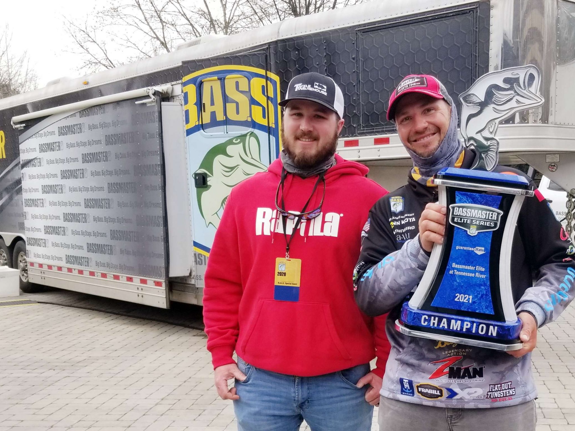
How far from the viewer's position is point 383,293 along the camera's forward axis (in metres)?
1.73

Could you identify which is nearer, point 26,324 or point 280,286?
point 280,286

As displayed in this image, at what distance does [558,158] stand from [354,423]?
3.86 meters

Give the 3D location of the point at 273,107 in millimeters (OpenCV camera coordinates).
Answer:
(-128, -994, 5427)

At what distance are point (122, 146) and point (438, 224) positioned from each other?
5.51m

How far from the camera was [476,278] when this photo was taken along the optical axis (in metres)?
1.56

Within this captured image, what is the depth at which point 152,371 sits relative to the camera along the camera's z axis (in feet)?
17.2

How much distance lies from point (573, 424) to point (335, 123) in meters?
2.87

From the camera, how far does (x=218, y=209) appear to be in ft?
18.9

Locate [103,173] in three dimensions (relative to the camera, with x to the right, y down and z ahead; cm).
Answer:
(-213, -49, 688)

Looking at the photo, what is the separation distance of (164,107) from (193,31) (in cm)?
1555

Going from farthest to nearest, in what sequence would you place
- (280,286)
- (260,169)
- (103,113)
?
(103,113) → (260,169) → (280,286)

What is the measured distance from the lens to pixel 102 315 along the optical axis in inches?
310

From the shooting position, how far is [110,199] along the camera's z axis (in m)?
6.83

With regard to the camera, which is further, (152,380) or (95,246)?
(95,246)

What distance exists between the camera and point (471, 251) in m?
1.55

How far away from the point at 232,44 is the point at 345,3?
12.9 meters

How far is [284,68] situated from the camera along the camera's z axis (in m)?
5.48

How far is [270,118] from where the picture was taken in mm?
5428

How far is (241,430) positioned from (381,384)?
0.56 m

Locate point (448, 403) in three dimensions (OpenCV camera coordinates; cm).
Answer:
(46, 54, 169)

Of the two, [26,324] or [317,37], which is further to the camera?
[26,324]

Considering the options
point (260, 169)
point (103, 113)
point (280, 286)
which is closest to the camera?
point (280, 286)
